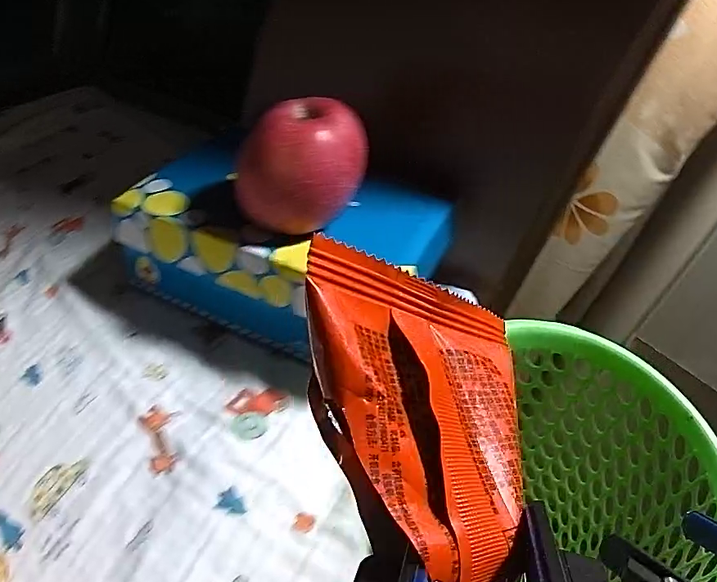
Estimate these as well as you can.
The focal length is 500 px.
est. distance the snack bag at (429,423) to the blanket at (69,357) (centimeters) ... 32.3
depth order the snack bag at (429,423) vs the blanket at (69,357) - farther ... blanket
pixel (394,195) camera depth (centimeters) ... 39.1
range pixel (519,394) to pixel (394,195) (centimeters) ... 19.5
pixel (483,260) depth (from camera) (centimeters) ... 42.8
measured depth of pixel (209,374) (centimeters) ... 33.8
